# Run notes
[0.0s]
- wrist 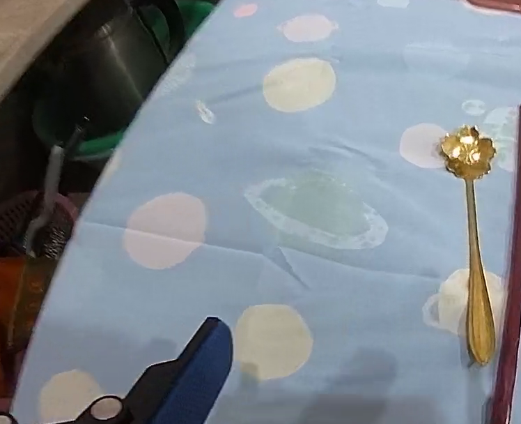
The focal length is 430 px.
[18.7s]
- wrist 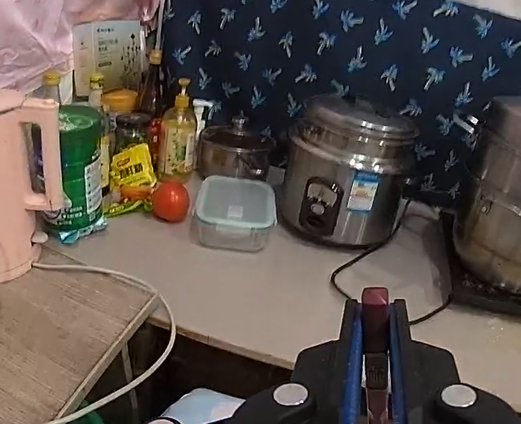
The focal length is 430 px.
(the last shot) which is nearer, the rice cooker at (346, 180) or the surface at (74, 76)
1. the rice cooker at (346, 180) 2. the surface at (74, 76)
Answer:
1
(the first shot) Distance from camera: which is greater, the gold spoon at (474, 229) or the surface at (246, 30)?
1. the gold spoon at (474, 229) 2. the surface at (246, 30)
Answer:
2
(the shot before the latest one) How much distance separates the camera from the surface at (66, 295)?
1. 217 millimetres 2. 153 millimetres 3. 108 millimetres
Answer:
1
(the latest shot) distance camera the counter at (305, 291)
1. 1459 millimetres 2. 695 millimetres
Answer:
2
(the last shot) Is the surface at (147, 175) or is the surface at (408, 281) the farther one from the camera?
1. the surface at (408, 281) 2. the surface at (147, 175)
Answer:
2
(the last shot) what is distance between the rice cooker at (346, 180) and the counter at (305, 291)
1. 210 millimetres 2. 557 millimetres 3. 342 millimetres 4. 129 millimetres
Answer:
1
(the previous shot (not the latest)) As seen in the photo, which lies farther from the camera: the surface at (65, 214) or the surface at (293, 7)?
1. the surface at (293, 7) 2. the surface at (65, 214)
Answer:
2
